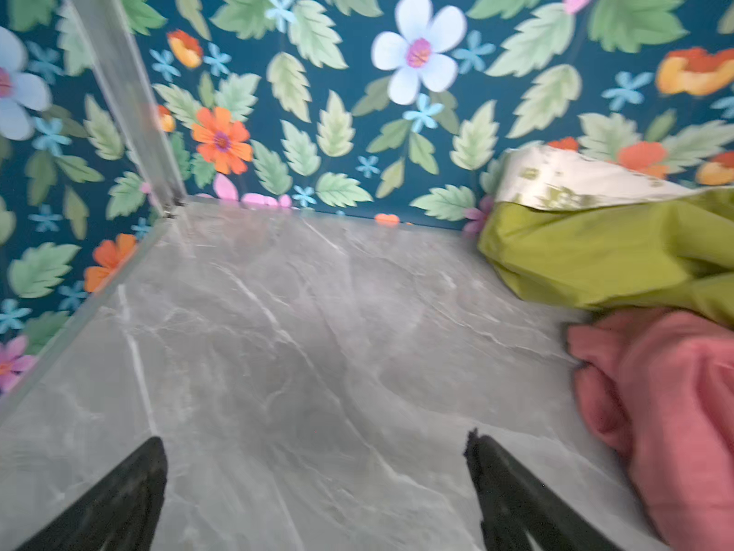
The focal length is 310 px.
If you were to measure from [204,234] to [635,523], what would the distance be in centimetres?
47.6

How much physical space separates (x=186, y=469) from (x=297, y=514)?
0.09 metres

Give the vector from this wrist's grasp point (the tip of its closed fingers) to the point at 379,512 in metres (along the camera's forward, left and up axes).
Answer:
(0.121, -0.022, -0.101)

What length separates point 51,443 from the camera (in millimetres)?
210

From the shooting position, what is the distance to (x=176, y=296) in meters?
0.32

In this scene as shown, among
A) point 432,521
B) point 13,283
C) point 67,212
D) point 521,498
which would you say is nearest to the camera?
point 521,498

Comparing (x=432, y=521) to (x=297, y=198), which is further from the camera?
(x=297, y=198)

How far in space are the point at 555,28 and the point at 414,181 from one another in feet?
0.60

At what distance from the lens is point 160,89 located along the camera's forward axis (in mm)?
373

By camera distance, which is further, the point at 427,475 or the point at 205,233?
the point at 205,233

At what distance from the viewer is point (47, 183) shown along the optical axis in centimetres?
29.7

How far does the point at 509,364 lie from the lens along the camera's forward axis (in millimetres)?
304

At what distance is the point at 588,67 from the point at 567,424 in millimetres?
309

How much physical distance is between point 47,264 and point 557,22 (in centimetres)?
57.7

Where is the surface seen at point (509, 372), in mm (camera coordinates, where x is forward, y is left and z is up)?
(298, -125, -82)

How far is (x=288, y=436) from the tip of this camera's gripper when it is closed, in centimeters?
16.8

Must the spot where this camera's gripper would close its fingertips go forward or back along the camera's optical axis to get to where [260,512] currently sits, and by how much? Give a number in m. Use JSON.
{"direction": "forward", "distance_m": 0.111}

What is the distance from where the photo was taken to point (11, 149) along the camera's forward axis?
0.850ft

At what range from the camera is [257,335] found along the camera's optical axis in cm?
29.5

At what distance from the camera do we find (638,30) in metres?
0.31

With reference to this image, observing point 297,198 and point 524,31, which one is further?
point 297,198

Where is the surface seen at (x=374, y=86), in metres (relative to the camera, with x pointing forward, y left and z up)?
(0.353, -0.005, 0.199)

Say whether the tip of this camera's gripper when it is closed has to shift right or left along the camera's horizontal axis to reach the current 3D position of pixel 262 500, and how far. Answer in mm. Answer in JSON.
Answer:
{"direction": "left", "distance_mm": 60}

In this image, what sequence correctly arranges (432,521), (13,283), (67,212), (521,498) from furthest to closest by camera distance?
(67,212)
(13,283)
(432,521)
(521,498)

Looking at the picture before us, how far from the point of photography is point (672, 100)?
13.59 inches

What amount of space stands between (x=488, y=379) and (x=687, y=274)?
0.504 feet

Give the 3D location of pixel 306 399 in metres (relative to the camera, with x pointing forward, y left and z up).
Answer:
(0.259, 0.054, -0.100)
